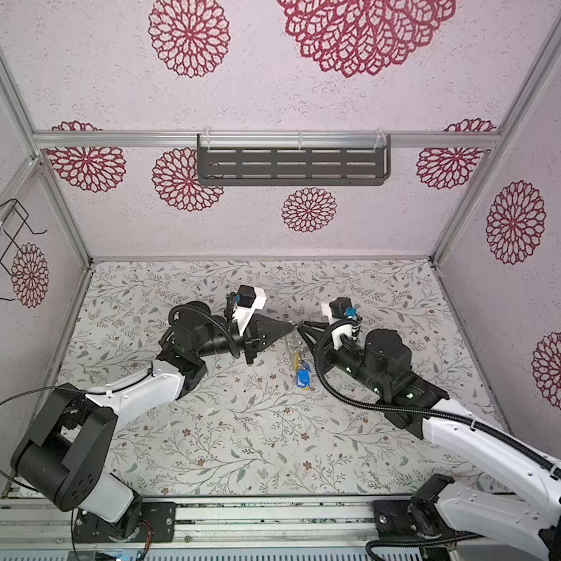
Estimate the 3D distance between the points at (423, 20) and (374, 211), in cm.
49.3
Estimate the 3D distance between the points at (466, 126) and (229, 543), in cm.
111.7
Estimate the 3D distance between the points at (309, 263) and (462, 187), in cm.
49.1
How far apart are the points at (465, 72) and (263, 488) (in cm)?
103.6
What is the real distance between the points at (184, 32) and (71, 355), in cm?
83.0
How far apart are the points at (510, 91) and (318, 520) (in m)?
1.066
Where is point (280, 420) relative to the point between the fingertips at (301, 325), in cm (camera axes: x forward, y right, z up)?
12.8, -3.1, -23.9
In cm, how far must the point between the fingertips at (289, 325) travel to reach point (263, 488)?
36.4
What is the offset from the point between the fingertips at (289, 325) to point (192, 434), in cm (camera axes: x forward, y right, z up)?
13.4, -21.4, -26.6
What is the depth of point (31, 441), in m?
0.463
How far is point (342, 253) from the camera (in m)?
1.287
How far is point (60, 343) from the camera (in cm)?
108.3
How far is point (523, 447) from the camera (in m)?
0.477
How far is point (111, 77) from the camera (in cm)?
84.7
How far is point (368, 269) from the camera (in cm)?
121.5
